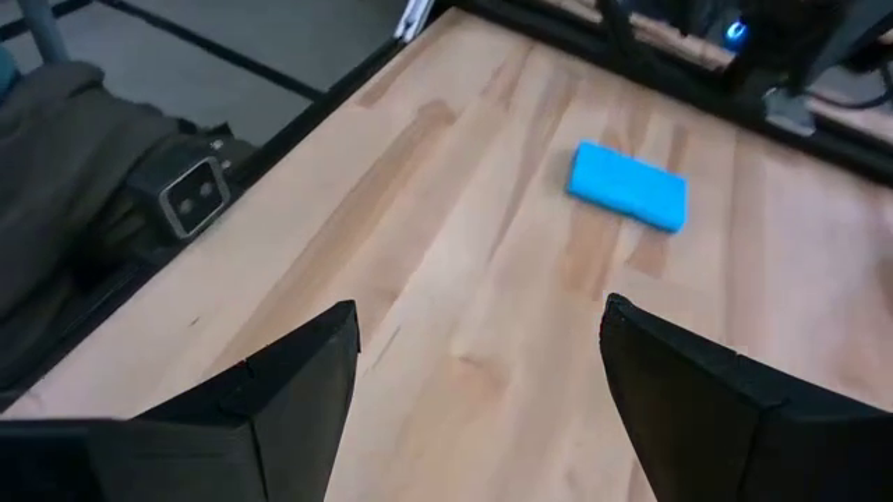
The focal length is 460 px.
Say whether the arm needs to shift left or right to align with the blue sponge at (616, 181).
Right
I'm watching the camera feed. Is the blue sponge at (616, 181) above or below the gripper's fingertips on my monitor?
Above
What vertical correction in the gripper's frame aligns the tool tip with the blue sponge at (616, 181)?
3.0 centimeters down
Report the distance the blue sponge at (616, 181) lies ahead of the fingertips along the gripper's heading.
29.9 centimeters
